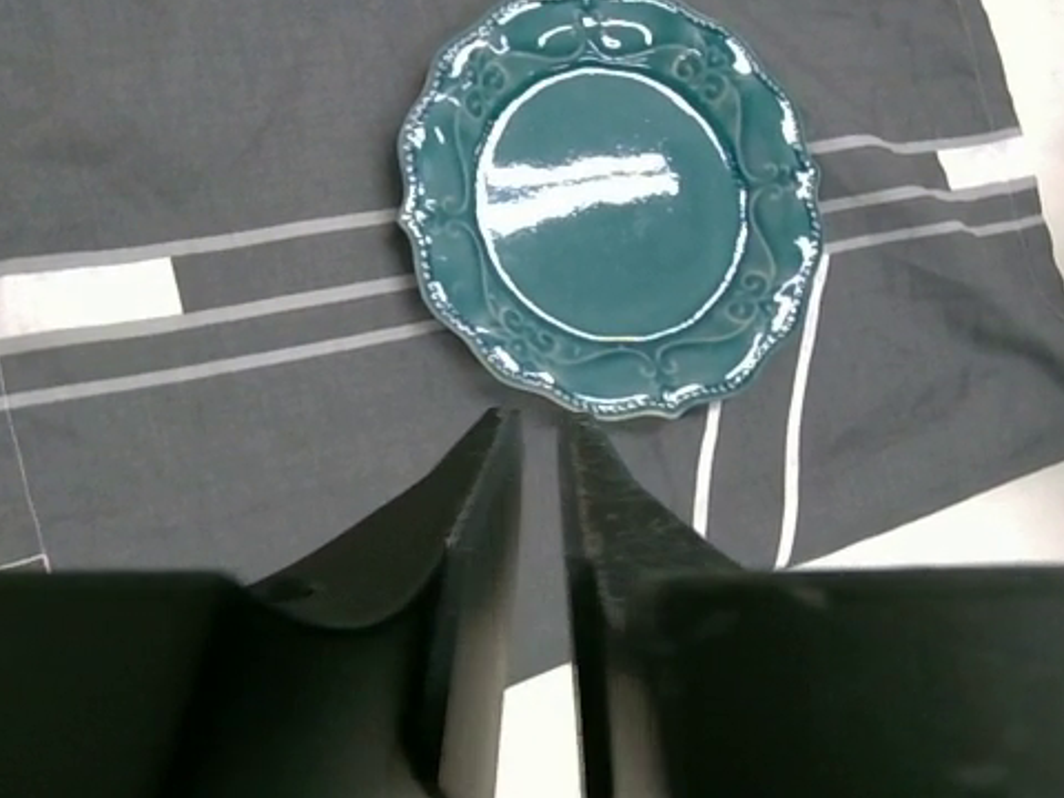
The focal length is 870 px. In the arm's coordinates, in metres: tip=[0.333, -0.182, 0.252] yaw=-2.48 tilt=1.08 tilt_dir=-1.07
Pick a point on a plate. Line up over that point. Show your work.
Plate: pixel (612, 198)
Where the gripper would land: (403, 460)
Gap right in the image ≈ 0.093 m
Gap up in the image ≈ 0.121 m
Image right, in the arm's axes = (cos(yaw), sin(yaw)) = (cos(-2.48), sin(-2.48)) = (-0.789, -0.614)
Image up, in the arm's axes = (-sin(yaw), cos(yaw)) = (0.614, -0.789)
Move = gap right × image right + gap up × image up = 0.093 × (-0.789, -0.614) + 0.121 × (0.614, -0.789) = (0.001, -0.153) m
New position = tip + move = (0.333, -0.182) + (0.001, -0.153) = (0.334, -0.335) m
Length of the move = √(0.001² + (-0.153)²) = 0.153 m
Lined up before the move (within 0.02 m)? 0.153 ≥ 0.02, so no
